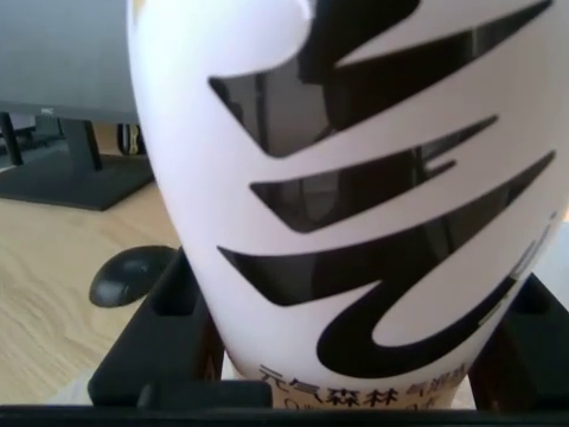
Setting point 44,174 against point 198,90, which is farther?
point 44,174

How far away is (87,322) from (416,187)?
348 millimetres

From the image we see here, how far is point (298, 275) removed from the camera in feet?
0.192

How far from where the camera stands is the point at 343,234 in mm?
53

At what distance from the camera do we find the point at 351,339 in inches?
2.52

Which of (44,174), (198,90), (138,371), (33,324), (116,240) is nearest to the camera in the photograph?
(198,90)

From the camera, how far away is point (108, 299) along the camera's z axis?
33.7 centimetres

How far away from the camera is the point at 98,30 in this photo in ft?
1.642

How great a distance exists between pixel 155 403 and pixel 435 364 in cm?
4.9

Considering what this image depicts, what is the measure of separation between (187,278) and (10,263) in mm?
407

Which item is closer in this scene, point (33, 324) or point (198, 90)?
point (198, 90)

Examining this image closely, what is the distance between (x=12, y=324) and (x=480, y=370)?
0.365 m

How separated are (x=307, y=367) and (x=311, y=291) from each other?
0.019m

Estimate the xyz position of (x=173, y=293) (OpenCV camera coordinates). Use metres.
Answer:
(-0.025, 0.018, 0.091)

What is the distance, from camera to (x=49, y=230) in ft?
1.554

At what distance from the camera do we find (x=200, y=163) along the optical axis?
0.054m

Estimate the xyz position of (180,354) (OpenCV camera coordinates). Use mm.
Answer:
(-19, 26, 74)

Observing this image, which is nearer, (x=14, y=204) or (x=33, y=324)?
(x=33, y=324)

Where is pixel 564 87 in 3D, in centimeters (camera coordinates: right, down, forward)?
(3.4, -1.5, 4.5)

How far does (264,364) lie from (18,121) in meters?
1.147

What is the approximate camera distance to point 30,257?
0.421 meters

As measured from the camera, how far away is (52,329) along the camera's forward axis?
326 mm

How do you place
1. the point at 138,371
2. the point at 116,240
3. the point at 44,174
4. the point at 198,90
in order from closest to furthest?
the point at 198,90
the point at 138,371
the point at 116,240
the point at 44,174
